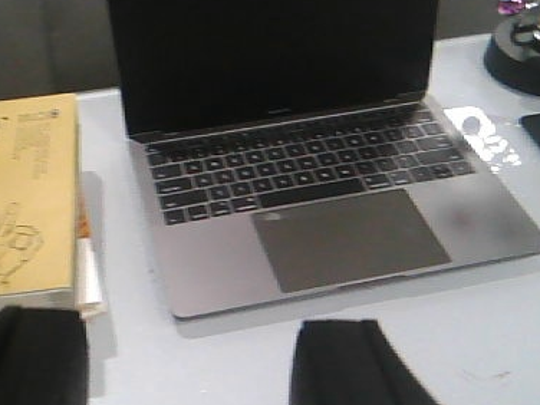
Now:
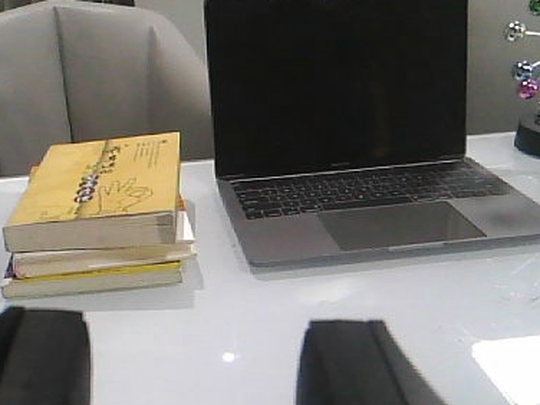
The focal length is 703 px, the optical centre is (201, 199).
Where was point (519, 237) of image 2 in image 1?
[486, 259]
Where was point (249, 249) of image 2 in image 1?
[170, 287]
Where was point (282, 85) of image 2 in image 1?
[210, 22]
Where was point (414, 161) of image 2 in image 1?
[368, 102]
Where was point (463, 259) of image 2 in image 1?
[421, 295]
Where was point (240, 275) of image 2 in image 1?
[162, 327]
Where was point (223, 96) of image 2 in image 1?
[132, 40]
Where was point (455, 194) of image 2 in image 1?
[415, 174]
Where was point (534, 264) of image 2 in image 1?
[502, 304]
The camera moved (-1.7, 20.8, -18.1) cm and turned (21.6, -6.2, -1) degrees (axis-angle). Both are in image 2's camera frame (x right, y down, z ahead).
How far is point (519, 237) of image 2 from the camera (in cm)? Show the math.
Same point in image 1: (486, 259)
Lens distortion: small
Corrected for the turn = (486, 259) rotated by (-21.6, 6.2, 1) degrees = (617, 569)
Parallax in y = 569 - 237 = 332 px
Pixels from centre = 569 - 199 = 370 px
Depth = (focal length · move down - pixels from centre · move ahead) / parallax = (703 · 20.8 - 370 · (-18.1)) / 332 = (14622.4 - (-6697)) / 332 = 21319.4 / 332 = 64.2 cm
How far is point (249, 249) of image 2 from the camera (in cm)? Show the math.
Same point in image 1: (170, 287)
Lens distortion: small
Corrected for the turn = (170, 287) rotated by (-21.6, 6.2, 1) degrees = (244, 585)
Parallax in y = 585 - 249 = 336 px
Pixels from centre = 585 - 199 = 386 px
Depth = (focal length · move down - pixels from centre · move ahead) / parallax = (703 · 20.8 - 386 · (-18.1)) / 336 = (14622.4 - (-6986.6)) / 336 = 21609 / 336 = 64.3 cm
